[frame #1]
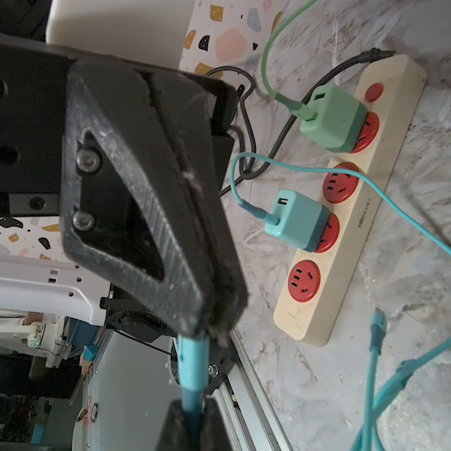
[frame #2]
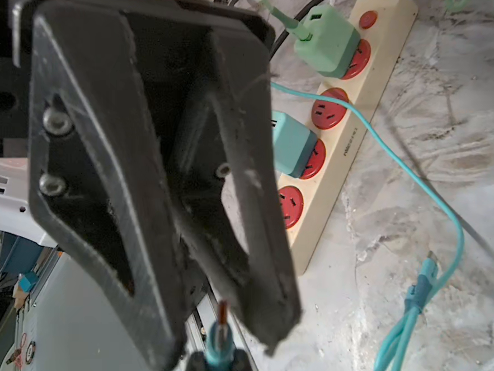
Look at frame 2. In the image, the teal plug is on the right.
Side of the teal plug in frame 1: right.
